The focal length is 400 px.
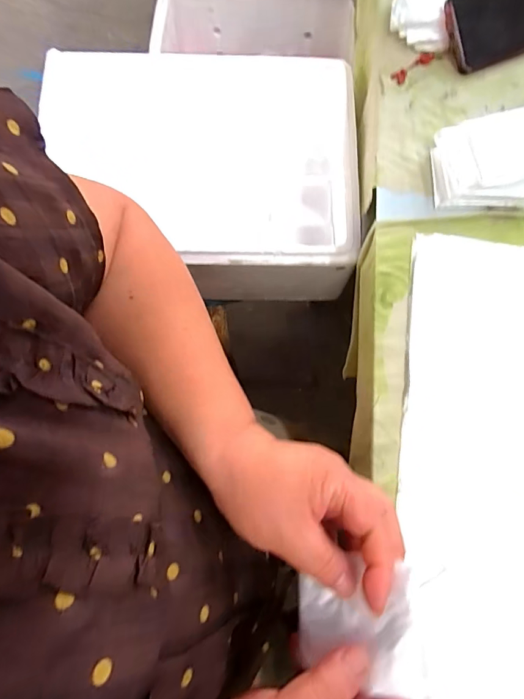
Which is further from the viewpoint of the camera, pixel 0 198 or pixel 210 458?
pixel 210 458

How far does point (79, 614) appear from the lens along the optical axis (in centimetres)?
17.4

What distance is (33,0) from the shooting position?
1416mm

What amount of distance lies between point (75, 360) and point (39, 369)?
0.077ft

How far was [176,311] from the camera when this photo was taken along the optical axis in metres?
0.303

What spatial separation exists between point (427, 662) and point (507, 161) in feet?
1.361

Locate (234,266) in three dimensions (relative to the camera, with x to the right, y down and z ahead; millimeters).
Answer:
(-30, -98, 460)

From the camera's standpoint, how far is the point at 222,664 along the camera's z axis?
0.264 metres

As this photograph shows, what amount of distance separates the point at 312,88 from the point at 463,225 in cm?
29.7

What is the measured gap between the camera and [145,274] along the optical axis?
11.99 inches

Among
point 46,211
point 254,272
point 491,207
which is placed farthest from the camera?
point 254,272

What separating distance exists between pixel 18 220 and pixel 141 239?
116 mm

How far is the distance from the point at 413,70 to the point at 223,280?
0.318 m

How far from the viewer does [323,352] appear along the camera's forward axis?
3.334ft

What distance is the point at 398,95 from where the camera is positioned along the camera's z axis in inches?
16.49

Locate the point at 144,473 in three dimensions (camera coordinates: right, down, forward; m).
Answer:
(-0.061, 0.064, 0.220)

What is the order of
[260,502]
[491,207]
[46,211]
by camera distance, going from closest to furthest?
[46,211] → [260,502] → [491,207]

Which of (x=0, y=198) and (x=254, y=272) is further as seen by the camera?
(x=254, y=272)

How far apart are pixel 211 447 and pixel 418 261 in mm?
262

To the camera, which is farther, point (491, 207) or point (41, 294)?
point (491, 207)

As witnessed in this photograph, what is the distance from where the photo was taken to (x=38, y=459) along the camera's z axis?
0.557 ft

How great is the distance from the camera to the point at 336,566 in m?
0.251

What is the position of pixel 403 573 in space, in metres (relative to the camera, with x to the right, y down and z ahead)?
(0.086, 0.133, 0.244)
